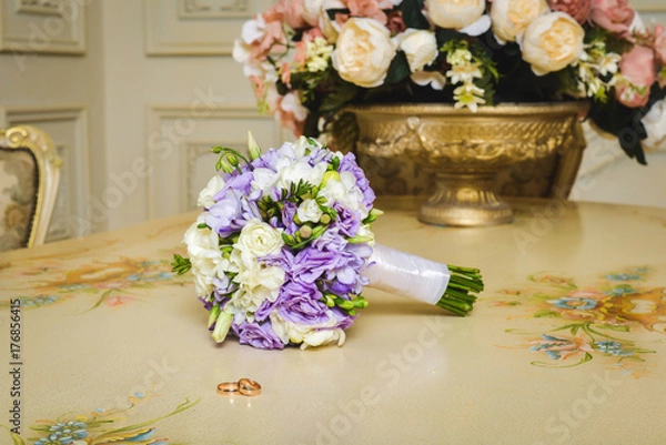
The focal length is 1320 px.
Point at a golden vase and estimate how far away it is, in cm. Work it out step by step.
Position in the image: (473, 151)
Edges: (357, 149), (582, 151)
Span in the image = sqrt((582 - 357)**2 + (151 - 149)**2) = 225 px
Actual span ~ 31.9 cm
Depth = focal length * actual span / span in the image = 1320 * 31.9 / 225 = 187.1 cm
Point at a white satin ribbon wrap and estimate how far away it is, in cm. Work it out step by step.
Position in the image: (406, 274)
Edges: (370, 261), (447, 285)
Span in the image = sqrt((447 - 370)**2 + (285 - 261)**2) = 81 px
Actual span ~ 8.4 cm
Depth = focal length * actual span / span in the image = 1320 * 8.4 / 81 = 136.9 cm
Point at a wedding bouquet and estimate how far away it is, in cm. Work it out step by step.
Position in the image: (300, 249)
Edges: (193, 224), (482, 289)
Span in the image = sqrt((482 - 193)**2 + (289 - 224)**2) = 296 px
Actual span ~ 28.0 cm
Depth = focal length * actual span / span in the image = 1320 * 28.0 / 296 = 124.9 cm
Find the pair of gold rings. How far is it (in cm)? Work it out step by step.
Position in the image: (240, 387)
Edges: (218, 388), (260, 387)
Span in the image = sqrt((260 - 218)**2 + (388 - 387)**2) = 42 px
Actual span ~ 3.7 cm
Depth = focal length * actual span / span in the image = 1320 * 3.7 / 42 = 116.3 cm
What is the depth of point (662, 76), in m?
1.920
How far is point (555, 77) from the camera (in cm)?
182.5
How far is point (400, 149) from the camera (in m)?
1.871
